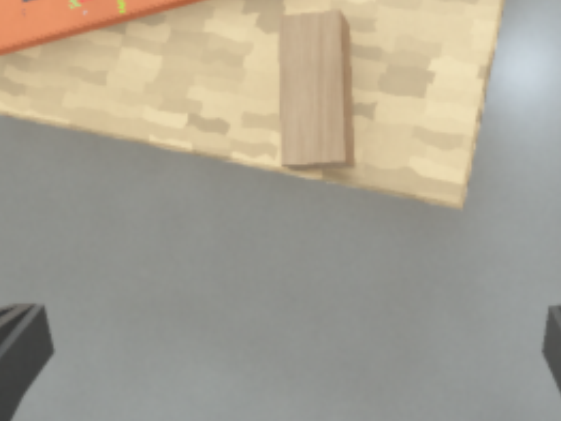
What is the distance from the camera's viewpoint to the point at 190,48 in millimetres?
390

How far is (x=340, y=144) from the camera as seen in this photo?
12.86 inches

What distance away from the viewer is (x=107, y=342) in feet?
3.790

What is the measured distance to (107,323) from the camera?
1158 millimetres

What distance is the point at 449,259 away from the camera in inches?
38.02

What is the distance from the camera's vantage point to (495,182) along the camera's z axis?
947 mm

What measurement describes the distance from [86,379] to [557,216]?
34.55 inches

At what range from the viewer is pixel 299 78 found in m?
0.336

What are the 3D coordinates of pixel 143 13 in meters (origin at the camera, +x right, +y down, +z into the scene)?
(-0.087, -0.129, 0.398)

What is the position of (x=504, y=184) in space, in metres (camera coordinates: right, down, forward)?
(0.370, -0.042, 0.942)

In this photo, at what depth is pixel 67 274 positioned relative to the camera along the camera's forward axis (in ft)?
3.905

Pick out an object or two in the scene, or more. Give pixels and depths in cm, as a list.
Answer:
- block (316, 90): 33.3 cm
